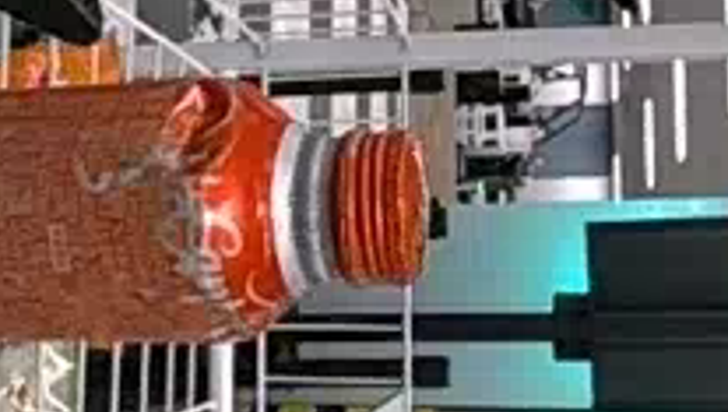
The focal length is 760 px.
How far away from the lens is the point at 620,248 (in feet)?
4.28

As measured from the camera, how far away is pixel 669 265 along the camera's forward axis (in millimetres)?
1274

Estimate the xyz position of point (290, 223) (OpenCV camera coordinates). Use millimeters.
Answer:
(-16, 4, 172)

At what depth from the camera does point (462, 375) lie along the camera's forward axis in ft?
6.69

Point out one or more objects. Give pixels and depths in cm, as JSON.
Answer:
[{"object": "orange bottle", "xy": [96, 209], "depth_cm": 16.7}]

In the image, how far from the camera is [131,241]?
0.17 m

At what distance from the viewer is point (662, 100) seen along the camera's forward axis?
6612 millimetres

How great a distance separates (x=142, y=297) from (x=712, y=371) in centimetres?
126.7

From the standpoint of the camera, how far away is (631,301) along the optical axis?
127.0 centimetres

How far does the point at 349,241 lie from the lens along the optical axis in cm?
17.2

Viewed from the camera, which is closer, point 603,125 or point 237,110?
point 237,110

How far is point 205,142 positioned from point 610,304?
119.2cm

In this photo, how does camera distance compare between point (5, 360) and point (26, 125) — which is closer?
point (26, 125)

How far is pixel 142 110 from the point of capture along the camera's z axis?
0.18 metres

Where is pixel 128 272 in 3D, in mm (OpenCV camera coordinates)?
(-51, 15, 168)

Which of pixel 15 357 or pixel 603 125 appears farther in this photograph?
pixel 603 125

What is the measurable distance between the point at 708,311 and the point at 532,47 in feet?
3.23
